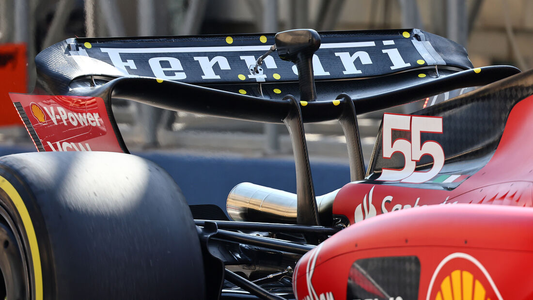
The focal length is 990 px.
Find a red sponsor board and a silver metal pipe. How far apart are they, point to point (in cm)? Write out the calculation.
Red sponsor board: at (67, 123), depth ≈ 186.6 cm
Silver metal pipe: at (271, 204), depth ≈ 203.8 cm
Offset across the image ≈ 41.9 cm
Depth offset = 203.8 - 186.6 = 17.2 cm
Straight-line distance = √(offset across the image² + depth offset²) = √(41.9² + 17.2²) = 45.3 cm
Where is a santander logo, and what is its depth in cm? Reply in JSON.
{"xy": [386, 205], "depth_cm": 173.4}
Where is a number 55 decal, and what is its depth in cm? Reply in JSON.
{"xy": [411, 147], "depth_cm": 178.1}
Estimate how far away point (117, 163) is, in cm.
163.0
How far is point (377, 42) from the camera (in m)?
2.25
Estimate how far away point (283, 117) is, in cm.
188.1
